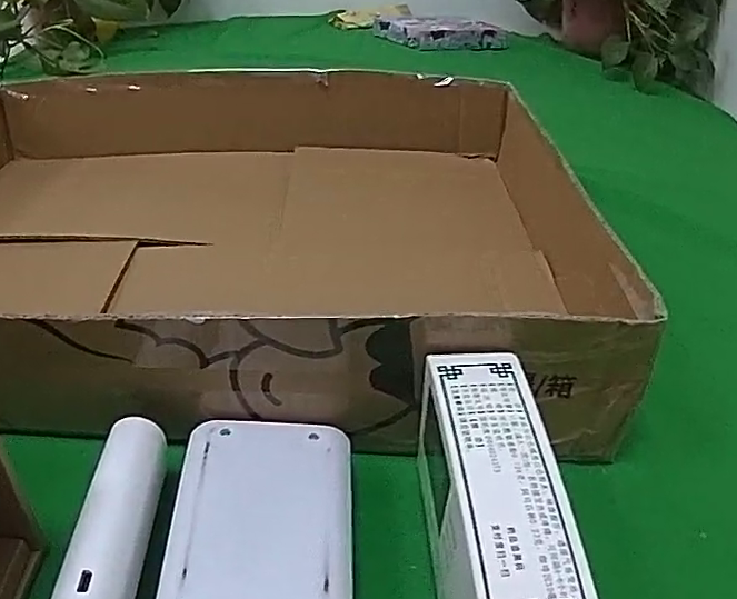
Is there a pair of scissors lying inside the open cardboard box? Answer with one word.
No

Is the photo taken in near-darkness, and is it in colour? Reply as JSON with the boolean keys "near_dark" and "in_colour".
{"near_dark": false, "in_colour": true}

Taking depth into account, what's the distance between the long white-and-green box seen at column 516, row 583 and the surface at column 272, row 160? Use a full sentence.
Between the long white-and-green box seen at column 516, row 583 and the surface at column 272, row 160, the distance is 48.9 cm.

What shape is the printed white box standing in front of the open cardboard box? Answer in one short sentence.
It is a long, narrow rectangular box.

